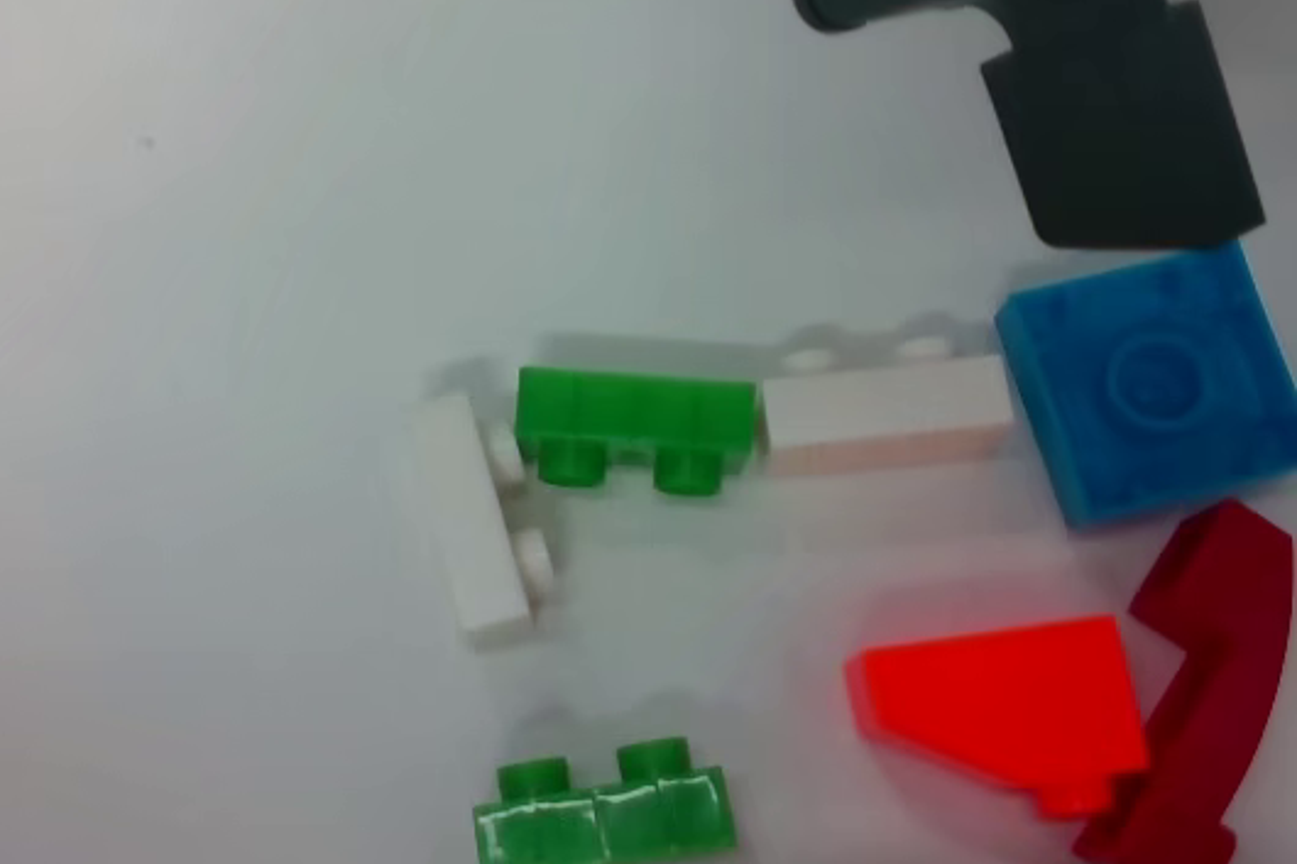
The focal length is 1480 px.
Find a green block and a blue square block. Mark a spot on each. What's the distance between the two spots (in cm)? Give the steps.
Green block: pixel (581, 424), depth ~ 19.7 cm
Blue square block: pixel (1153, 380), depth ~ 19.8 cm
Gap across the image ~ 7.6 cm
Depth gap = 19.8 - 19.7 = 0.1 cm
Straight-line distance = sqrt(gap across the image**2 + depth gap**2) = sqrt(7.6**2 + 0.1**2) = 7.6 cm
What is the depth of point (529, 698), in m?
0.201
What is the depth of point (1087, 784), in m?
0.184
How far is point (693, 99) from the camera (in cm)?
22.4
